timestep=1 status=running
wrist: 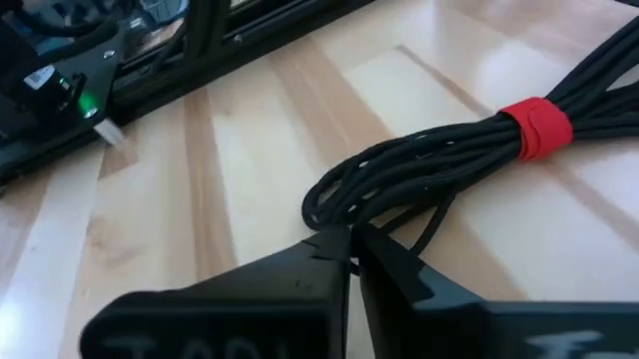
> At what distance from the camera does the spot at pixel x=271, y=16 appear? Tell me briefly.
Approximately 0.252 m.
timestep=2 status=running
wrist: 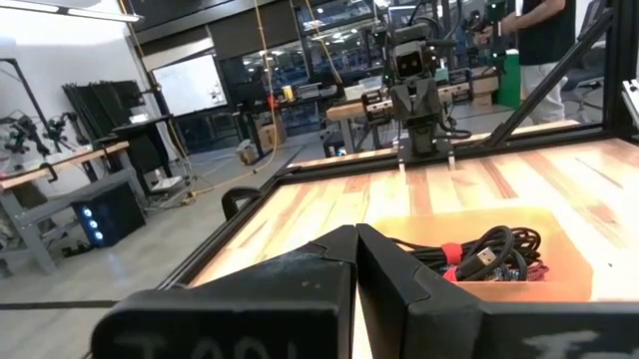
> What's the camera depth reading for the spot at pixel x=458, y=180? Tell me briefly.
Around 0.611 m.
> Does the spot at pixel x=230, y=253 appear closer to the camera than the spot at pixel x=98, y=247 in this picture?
Yes.
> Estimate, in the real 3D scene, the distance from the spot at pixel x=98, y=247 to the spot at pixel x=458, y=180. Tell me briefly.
3.662 m or so.
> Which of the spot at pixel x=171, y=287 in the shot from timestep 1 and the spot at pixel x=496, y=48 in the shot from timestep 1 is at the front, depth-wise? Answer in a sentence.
I'd say the spot at pixel x=171, y=287 in the shot from timestep 1.
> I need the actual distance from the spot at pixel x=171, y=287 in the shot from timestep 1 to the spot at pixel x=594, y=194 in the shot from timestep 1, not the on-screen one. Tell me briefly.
Approximately 0.168 m.
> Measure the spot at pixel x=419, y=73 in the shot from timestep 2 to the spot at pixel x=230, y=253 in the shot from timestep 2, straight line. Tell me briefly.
Roughly 0.452 m.
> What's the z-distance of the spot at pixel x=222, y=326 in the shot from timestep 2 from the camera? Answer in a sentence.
The spot at pixel x=222, y=326 in the shot from timestep 2 sits about 0.035 m away.
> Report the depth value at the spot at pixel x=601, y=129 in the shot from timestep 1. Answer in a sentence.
It's 0.117 m away.
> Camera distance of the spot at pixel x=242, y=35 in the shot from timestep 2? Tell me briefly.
Maybe 4.529 m.
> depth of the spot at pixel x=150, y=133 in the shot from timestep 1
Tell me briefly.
0.234 m.
